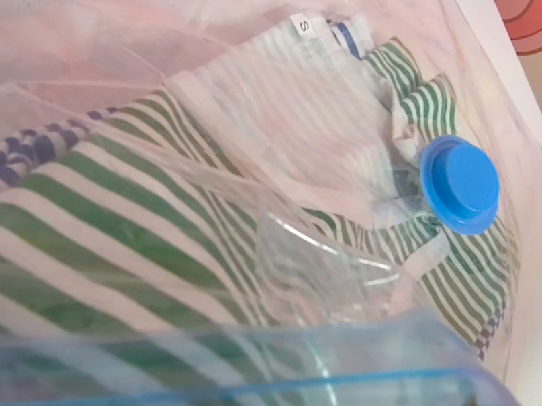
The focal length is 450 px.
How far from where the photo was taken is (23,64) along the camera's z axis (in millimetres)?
170

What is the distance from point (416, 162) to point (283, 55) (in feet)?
0.315

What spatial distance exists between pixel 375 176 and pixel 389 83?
0.207 feet

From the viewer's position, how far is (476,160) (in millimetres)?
262

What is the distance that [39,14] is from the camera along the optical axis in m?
0.179

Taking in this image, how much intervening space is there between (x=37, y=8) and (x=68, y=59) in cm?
2.3

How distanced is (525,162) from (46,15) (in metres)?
0.391

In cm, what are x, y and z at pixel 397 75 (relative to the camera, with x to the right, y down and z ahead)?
(8.0, -7.6, 28.3)

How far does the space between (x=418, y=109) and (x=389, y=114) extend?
0.023 m

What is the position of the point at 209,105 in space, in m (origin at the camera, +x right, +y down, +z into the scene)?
(-0.028, -0.042, 0.208)

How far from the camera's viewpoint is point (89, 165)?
157mm

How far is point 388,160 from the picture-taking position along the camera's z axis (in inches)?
10.11

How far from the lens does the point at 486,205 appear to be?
0.255m

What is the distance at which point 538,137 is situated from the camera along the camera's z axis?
0.434 metres

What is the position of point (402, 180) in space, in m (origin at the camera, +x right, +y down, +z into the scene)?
(0.075, -0.012, 0.256)

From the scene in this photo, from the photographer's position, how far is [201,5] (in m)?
0.228

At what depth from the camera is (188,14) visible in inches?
8.73
